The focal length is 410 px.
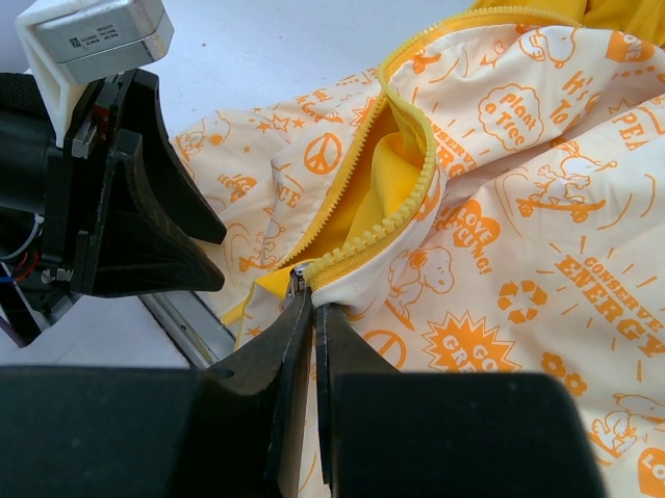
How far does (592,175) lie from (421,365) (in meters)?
0.153

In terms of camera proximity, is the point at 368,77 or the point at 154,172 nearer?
the point at 154,172

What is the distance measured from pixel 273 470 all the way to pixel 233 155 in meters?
0.346

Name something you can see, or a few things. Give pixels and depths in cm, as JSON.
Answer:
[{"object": "zip", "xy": [427, 176], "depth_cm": 14.2}]

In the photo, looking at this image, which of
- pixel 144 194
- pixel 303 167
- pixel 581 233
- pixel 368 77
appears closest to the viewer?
pixel 144 194

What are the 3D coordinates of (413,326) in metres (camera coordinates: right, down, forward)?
(0.055, 0.053, 0.274)

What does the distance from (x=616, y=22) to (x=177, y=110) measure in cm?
42.7

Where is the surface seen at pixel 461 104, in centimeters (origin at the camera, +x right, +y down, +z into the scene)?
(8.0, -9.0, 25.3)

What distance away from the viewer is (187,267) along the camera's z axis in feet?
0.829

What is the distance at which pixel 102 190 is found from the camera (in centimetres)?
19.8

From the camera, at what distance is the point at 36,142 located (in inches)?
7.55

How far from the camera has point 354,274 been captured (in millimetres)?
129

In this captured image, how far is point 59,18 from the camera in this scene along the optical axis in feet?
0.506

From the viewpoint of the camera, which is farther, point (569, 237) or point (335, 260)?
point (569, 237)

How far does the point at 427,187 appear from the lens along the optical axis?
0.458 feet

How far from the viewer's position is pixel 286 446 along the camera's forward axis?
62 mm

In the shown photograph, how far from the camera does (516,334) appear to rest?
0.267 meters

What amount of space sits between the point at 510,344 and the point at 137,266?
0.788 feet
